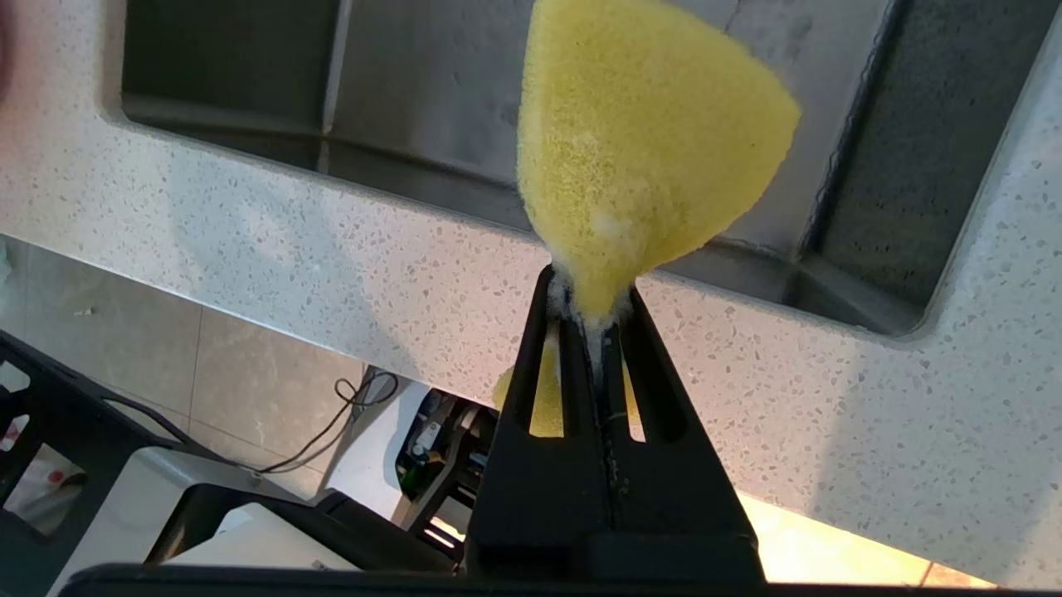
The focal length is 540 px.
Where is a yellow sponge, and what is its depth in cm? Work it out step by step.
Position in the image: (644, 142)
Edges: (523, 198), (729, 39)
Apparent span = √((729 - 523)² + (198 - 39)²) = 260 px
Physical span ≈ 4.8 cm
Depth = focal length · physical span / apparent span = 540 · 4.8 / 260 = 10.0 cm
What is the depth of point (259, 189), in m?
0.328
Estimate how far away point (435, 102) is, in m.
0.518
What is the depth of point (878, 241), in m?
0.339
